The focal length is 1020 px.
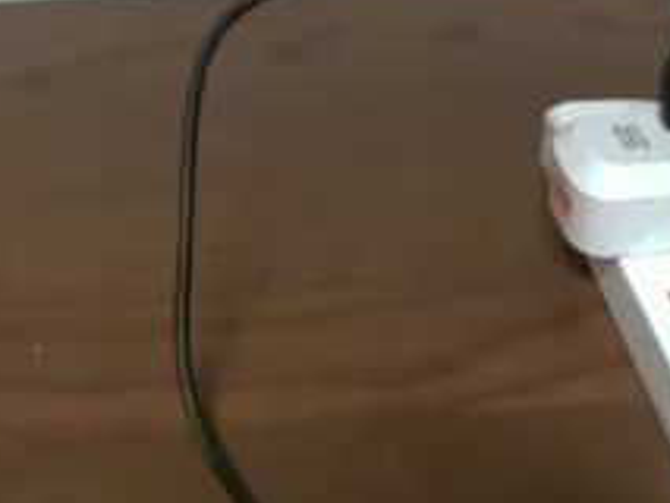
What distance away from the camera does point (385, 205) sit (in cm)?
42.0

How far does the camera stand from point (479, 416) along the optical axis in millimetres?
330

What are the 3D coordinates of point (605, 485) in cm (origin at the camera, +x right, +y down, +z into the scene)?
(7.9, 6.7, 30.7)

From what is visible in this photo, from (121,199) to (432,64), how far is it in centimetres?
17.8

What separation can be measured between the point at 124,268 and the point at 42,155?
0.329 ft

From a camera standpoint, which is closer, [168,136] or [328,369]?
[328,369]

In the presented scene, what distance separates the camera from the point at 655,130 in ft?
1.15

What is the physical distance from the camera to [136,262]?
1.318 ft

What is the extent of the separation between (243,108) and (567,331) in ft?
0.67

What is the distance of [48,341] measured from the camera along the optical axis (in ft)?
1.21

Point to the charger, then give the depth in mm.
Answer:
(630, 183), 341 mm

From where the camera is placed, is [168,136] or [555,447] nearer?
[555,447]

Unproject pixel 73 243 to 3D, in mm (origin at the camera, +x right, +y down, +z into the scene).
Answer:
(-105, -4, 413)

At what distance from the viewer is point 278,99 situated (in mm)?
495

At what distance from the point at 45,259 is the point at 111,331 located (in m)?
0.05

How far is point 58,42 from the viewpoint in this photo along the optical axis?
56.1cm

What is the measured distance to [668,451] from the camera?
317 millimetres

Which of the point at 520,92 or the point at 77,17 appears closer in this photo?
the point at 520,92
